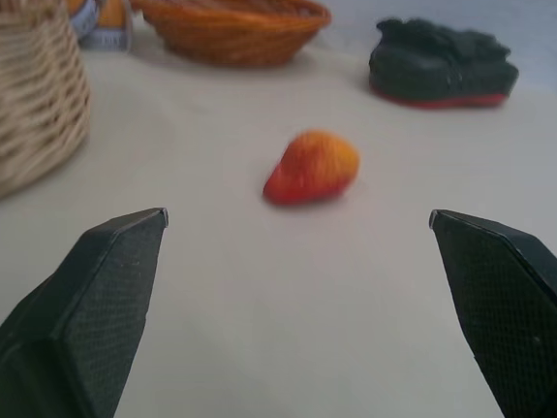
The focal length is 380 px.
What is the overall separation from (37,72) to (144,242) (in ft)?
0.61

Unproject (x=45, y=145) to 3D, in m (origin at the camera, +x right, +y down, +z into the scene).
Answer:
(-0.144, -0.039, 0.231)

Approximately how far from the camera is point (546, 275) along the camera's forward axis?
6.5 cm

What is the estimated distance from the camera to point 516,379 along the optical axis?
0.07m

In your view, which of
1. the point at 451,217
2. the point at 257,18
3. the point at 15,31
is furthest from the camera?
the point at 257,18

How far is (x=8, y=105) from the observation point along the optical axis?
203 millimetres

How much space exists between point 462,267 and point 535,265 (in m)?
0.02

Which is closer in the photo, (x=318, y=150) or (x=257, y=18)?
(x=318, y=150)

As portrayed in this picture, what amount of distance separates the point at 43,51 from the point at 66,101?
0.115 ft

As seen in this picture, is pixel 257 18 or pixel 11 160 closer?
pixel 11 160

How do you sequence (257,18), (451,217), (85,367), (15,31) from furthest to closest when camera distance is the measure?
1. (257,18)
2. (15,31)
3. (451,217)
4. (85,367)

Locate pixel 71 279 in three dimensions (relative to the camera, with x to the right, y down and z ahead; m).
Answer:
(-0.034, 0.011, 0.061)

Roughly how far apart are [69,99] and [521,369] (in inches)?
10.71

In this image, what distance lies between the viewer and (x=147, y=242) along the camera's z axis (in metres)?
0.09

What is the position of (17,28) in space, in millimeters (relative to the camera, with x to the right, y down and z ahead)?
(-139, -96, 198)

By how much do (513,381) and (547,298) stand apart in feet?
0.06

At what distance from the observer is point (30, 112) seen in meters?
0.22

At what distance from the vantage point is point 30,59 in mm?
206

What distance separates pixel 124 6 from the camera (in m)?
0.48

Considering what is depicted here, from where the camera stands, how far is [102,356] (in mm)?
65

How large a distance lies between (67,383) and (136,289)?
0.083 ft

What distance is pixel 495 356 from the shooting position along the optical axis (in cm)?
7.4

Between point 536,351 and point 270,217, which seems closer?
point 536,351
